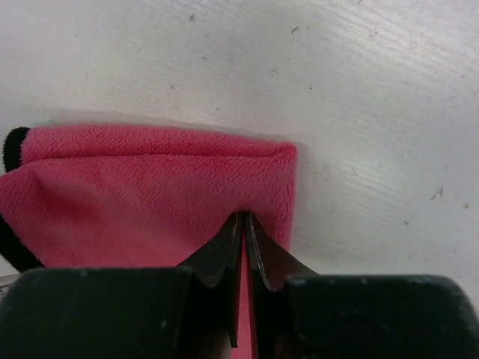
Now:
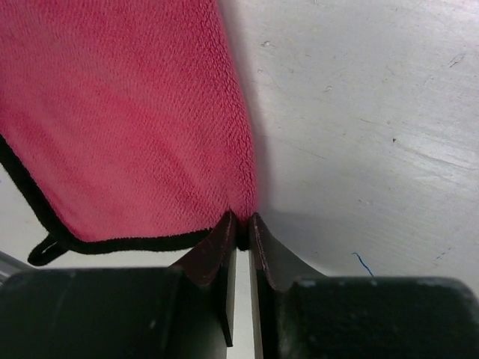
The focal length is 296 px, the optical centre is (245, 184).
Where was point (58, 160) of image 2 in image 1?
hidden
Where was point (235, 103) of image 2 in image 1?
hidden
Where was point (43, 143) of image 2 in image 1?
hidden
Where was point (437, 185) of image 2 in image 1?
hidden
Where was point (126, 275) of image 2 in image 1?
on the gripper
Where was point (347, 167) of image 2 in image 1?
hidden
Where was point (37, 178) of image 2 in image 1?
hidden
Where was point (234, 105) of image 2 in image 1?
hidden
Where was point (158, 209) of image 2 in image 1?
hidden
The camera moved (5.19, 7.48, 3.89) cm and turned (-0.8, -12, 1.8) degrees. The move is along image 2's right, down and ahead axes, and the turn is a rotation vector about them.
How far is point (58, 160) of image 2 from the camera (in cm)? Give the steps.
Match in image 1: hidden, so can't triangulate
Estimated depth ≈ 15.8 cm
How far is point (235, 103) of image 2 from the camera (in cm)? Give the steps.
Match in image 1: hidden, so can't triangulate
Estimated depth ≈ 12.2 cm
